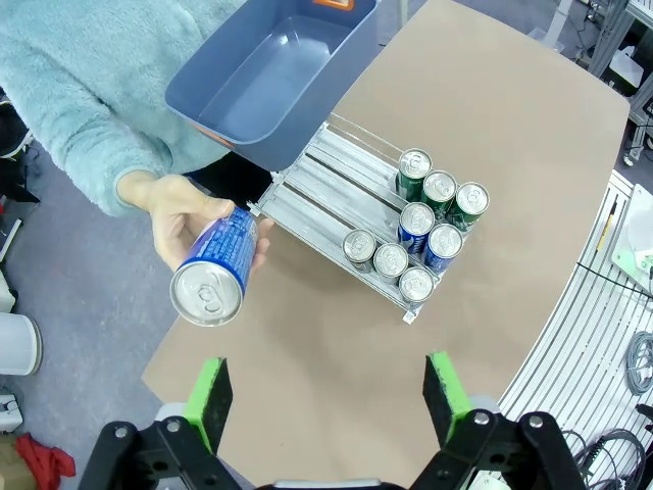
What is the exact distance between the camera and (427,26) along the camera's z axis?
76.9 cm

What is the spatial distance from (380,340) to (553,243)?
384mm

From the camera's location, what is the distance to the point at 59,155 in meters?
0.420

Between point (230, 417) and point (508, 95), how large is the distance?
35.07 inches

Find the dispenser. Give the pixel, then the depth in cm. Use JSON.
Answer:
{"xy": [327, 184], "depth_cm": 71.1}

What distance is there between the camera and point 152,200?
34.1cm

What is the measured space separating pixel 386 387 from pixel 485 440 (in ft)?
1.863

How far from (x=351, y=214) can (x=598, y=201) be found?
525 millimetres

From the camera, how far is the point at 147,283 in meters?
1.730

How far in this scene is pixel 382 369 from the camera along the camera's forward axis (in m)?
0.625

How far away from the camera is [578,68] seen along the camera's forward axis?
0.685 meters

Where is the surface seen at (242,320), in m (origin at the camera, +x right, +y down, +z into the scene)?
(-0.165, 0.139, 0.687)

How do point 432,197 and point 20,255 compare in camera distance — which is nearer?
point 432,197

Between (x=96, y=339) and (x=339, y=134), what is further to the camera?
(x=96, y=339)

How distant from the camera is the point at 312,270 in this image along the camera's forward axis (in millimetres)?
685

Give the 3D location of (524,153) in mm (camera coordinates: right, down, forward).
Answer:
(404, -194, 662)

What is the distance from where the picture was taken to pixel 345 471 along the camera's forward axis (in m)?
0.591

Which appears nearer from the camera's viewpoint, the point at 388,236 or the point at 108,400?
the point at 388,236
